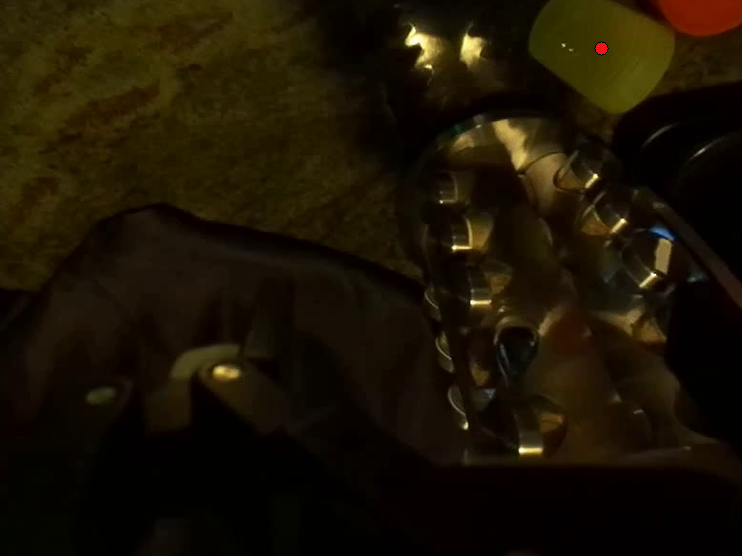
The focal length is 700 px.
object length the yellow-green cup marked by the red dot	10.2 cm.
